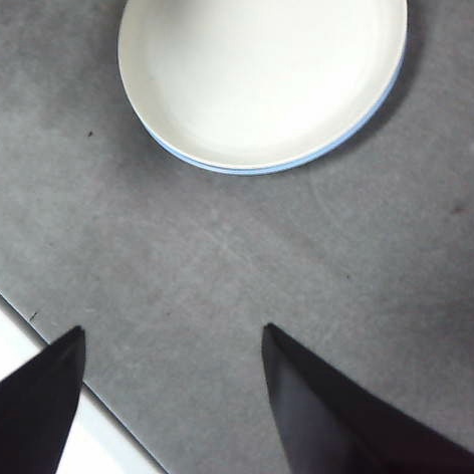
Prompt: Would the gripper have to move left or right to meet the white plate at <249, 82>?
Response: right

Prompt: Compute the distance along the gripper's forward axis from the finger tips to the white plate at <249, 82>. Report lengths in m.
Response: 0.255

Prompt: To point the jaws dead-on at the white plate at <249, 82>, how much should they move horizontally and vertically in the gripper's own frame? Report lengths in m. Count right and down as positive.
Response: (0.058, -0.053)

